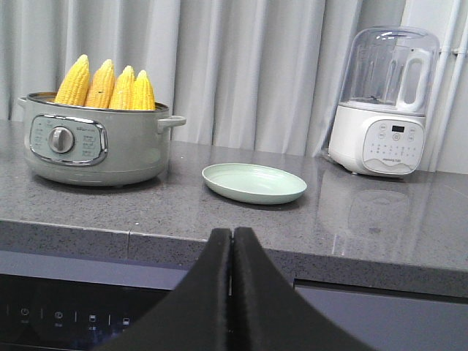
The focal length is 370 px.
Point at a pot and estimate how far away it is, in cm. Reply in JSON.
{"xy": [78, 145], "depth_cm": 54.9}
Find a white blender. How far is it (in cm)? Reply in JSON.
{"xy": [377, 131], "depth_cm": 86.7}
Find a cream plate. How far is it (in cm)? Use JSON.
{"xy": [247, 183], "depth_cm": 71.8}
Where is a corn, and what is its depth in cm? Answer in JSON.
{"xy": [74, 87], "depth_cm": 67.7}
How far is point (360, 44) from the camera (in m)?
0.965
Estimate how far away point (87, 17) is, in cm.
101.1
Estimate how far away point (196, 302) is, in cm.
7.5
